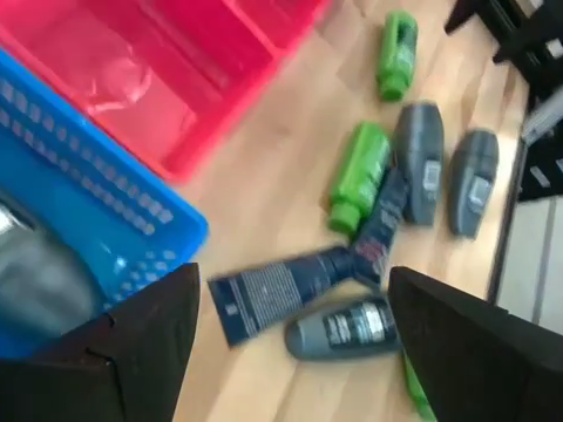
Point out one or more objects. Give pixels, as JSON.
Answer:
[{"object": "blue mesh tray", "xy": [36, 186]}]

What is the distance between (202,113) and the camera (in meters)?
0.263

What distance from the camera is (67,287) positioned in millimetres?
163

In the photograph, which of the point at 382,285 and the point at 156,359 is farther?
the point at 382,285

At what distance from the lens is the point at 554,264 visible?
242.1 cm

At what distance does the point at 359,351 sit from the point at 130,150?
7.78 inches

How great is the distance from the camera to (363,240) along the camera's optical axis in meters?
0.311

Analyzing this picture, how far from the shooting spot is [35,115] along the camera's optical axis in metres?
0.169

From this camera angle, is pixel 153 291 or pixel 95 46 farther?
pixel 95 46

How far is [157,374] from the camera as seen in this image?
0.074 m

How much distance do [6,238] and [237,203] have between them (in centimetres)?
14.4

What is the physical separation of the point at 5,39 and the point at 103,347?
163 mm

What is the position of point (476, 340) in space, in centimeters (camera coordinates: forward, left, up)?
(7.2, -3.6, -2.4)

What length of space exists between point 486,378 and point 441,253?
0.339m

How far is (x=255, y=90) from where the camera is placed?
0.221 metres

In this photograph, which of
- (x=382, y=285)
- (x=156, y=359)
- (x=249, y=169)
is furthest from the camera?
(x=382, y=285)

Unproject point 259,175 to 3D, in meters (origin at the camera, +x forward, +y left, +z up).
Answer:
(0.283, 0.017, 0.027)

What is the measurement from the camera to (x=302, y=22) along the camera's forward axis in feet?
0.883
